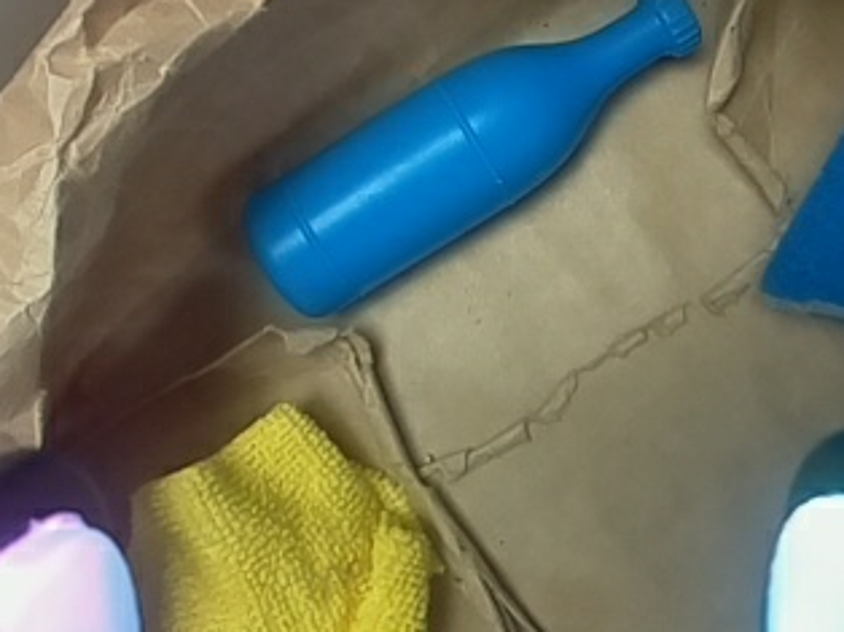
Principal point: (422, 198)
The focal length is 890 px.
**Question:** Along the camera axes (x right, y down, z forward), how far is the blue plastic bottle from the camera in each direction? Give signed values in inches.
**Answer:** (0.2, -0.3, 7.6)

